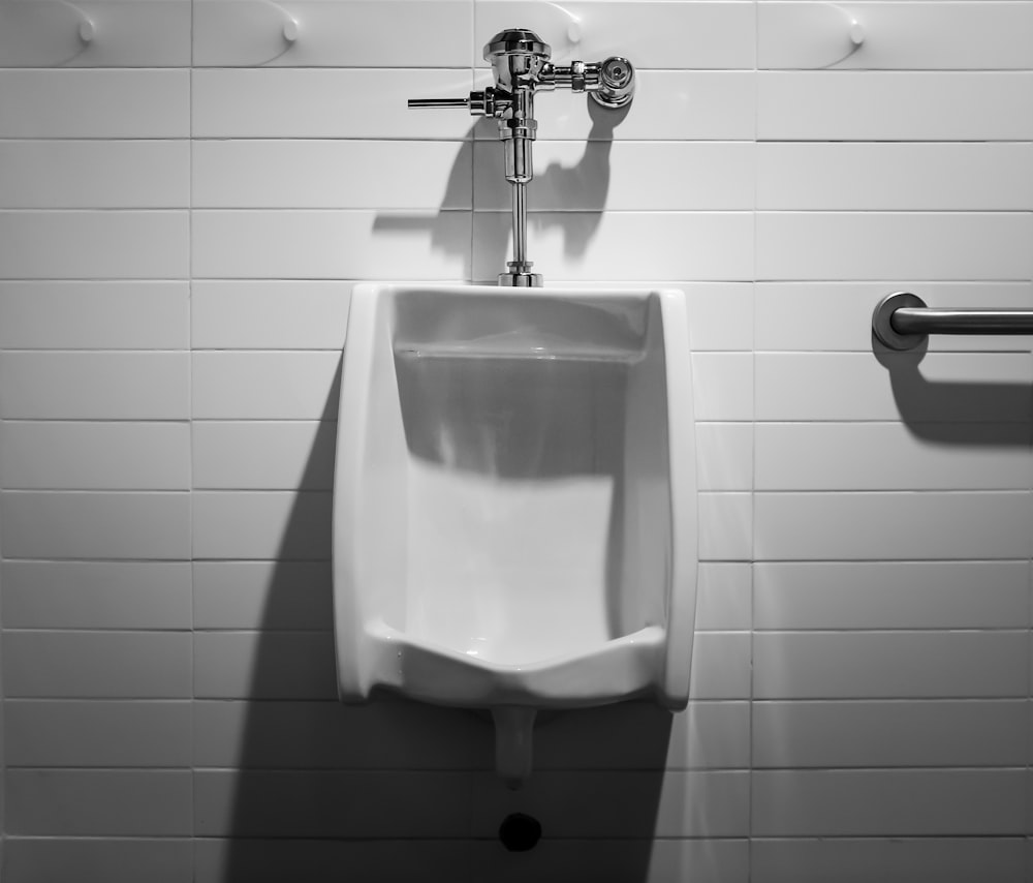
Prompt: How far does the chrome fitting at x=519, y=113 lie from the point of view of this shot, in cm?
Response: 163 cm

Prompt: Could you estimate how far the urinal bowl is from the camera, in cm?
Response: 169 cm

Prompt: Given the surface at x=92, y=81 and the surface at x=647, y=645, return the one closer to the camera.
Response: the surface at x=647, y=645

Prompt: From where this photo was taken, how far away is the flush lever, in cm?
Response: 162 cm

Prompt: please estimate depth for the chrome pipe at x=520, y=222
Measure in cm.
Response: 166 cm

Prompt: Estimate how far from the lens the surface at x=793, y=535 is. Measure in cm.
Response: 175 cm

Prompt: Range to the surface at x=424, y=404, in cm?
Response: 168 cm

